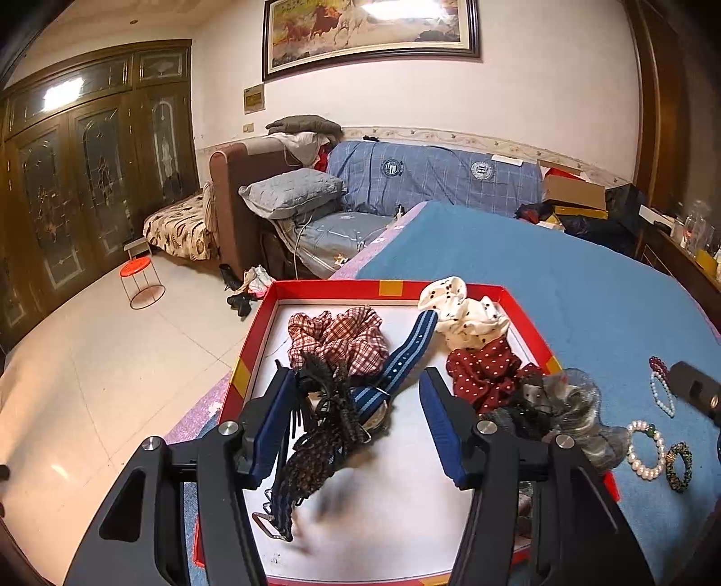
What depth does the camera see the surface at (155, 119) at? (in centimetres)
Approx. 206 cm
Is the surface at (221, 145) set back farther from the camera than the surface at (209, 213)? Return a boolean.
True
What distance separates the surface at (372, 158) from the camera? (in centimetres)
Approx. 170 cm
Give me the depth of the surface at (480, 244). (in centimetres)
Approx. 47 cm
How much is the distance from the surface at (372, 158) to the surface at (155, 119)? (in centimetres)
Approx. 278 cm
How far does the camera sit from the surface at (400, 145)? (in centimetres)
Approx. 166 cm
